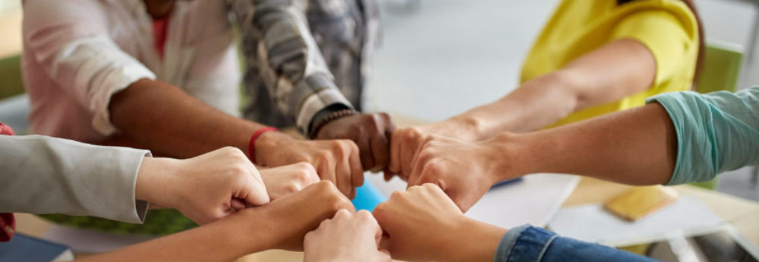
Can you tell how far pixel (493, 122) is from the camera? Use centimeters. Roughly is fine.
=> 145 centimeters
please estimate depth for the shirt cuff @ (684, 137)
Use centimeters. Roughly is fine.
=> 125 centimeters
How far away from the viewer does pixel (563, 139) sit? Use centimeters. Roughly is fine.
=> 132 centimeters
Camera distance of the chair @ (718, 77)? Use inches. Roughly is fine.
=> 66 inches
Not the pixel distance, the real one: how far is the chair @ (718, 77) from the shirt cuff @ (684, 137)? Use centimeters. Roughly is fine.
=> 49 centimeters
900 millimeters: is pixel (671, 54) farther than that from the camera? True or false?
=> True
